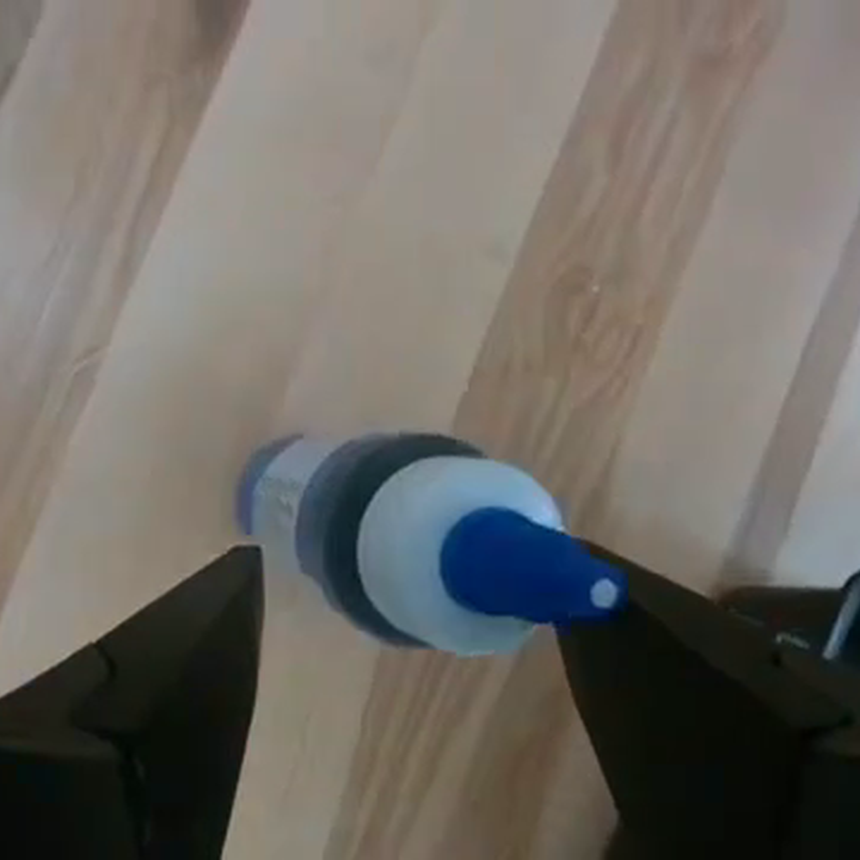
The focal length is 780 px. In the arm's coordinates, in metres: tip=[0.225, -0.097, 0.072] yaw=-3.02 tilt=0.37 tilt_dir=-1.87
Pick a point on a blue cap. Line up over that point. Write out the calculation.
Blue cap: at (510, 564)
Going straight down, the gripper lands at: (418, 572)
Error right in the image: about 0.006 m
Error up in the image: about 0.005 m
Image right, in the arm's axes = (cos(yaw), sin(yaw)) = (cos(-3.02), sin(-3.02)) = (-0.993, -0.121)
Image up, in the arm's axes = (-sin(yaw), cos(yaw)) = (0.121, -0.993)
Move = error right * image right + error up * image up = 0.006 * (-0.993, -0.121) + 0.005 * (0.121, -0.993) = (-0.005, -0.006) m
Target = tip + move = (0.225, -0.097) + (-0.005, -0.006) = (0.220, -0.103) m
Length of the move = sqrt((-0.005)^2 + (-0.006)^2) = 0.008 m
Lined up to begin with (within 0.02 m)? 0.008 < 0.02, so yes
